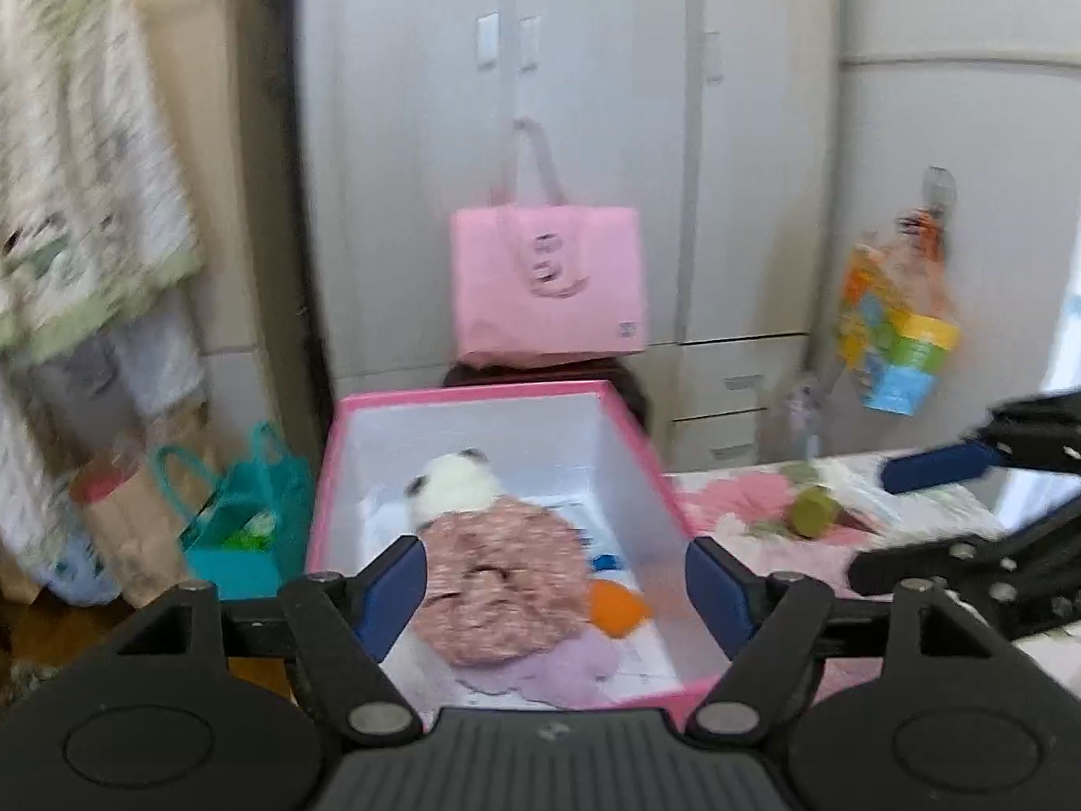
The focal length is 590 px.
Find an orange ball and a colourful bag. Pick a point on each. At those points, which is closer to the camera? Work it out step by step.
Orange ball: pixel (620, 612), depth ≈ 35.6 cm
Colourful bag: pixel (549, 283), depth ≈ 96.8 cm
Comparison: 35.6 < 96.8
Answer: orange ball
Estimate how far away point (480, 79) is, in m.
0.891
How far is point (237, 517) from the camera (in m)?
0.972
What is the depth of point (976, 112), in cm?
68.9
